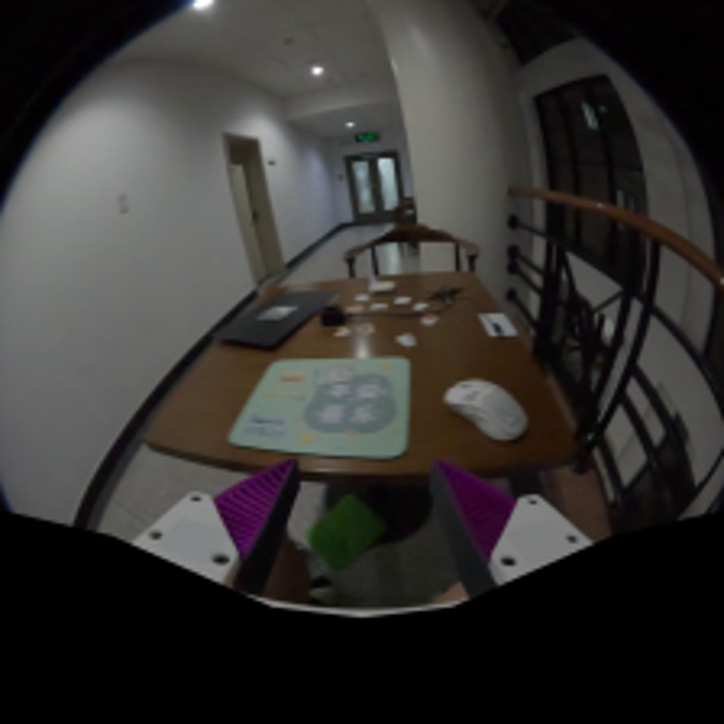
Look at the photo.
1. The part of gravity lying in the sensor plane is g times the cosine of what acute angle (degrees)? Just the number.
34
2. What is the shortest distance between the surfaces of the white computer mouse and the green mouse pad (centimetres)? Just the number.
5.2
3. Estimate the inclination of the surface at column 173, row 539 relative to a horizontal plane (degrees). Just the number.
30
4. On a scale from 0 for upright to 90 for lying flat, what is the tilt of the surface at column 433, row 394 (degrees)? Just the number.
90
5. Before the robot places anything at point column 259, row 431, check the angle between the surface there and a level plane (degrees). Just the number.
1
